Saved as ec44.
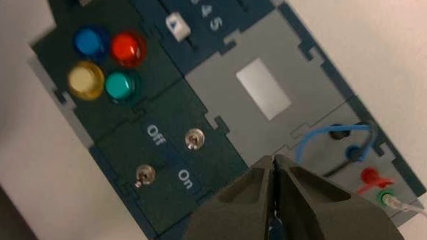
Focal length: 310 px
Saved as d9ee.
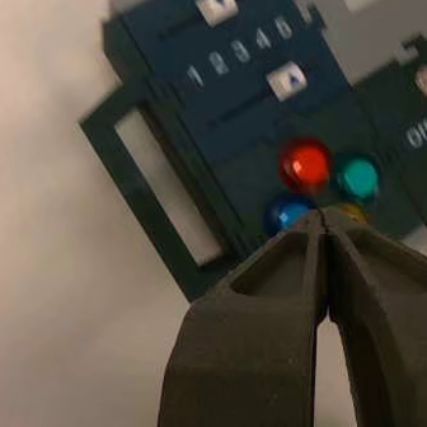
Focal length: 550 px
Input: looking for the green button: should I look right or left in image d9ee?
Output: right
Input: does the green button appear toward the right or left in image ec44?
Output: left
